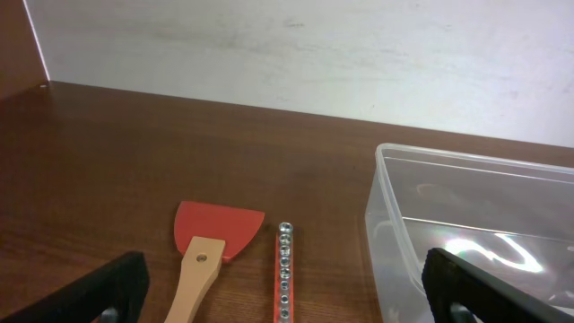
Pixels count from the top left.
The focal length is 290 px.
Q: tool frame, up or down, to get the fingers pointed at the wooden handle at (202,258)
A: down
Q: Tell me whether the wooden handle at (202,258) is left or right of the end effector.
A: left
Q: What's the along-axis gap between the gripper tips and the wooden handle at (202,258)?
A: 13.7 centimeters
